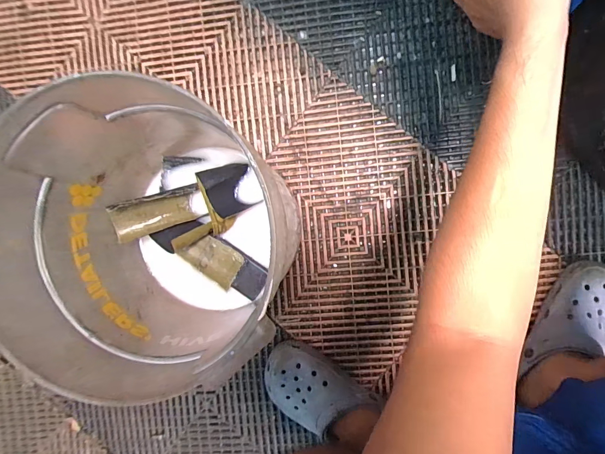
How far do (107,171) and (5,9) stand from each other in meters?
0.438

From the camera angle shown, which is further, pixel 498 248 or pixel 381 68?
pixel 381 68

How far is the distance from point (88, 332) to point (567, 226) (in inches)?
27.86

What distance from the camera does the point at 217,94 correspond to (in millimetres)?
621

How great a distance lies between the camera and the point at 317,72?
59.8 centimetres

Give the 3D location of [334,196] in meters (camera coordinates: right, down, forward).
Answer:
(0.059, -0.053, 0.603)

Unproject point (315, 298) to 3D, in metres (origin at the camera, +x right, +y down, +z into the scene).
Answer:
(0.026, 0.127, 0.616)

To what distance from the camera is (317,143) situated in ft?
1.985

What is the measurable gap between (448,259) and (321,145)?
0.405m

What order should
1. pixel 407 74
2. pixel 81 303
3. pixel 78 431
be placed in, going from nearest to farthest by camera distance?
pixel 81 303, pixel 407 74, pixel 78 431

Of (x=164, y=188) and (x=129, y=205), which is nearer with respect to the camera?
(x=129, y=205)

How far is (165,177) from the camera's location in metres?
0.572

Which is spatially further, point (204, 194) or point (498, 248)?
point (204, 194)

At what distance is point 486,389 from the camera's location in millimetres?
197

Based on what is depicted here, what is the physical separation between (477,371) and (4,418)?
871 mm

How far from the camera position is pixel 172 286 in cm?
60.7

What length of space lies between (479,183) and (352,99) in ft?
1.307

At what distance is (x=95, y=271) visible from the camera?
1.603 ft

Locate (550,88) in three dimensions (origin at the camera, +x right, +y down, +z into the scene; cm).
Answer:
(18.6, -10.4, 24.3)

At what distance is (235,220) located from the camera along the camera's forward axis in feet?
1.859

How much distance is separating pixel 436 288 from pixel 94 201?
0.456 metres

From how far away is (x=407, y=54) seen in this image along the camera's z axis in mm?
572

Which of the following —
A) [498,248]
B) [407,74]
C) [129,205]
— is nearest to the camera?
[498,248]
